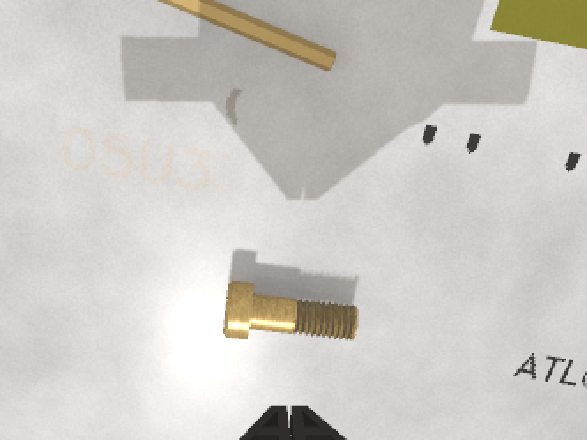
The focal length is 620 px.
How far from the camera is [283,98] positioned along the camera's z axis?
0.608ft

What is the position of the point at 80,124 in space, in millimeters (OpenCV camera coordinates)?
(-65, -29, 185)

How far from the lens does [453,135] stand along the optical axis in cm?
19.3

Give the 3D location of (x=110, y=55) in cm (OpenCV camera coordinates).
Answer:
(-5.4, -4.8, 17.8)

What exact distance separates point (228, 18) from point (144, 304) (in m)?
0.100

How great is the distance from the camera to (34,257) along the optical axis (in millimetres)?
201

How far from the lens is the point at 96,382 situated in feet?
0.727

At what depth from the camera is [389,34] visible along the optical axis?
0.591 feet

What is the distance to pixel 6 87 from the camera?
7.05 inches

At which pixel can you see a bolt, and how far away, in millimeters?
[285,315], 198 millimeters

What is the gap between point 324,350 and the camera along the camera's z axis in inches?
8.71

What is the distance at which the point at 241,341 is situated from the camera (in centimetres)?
21.8
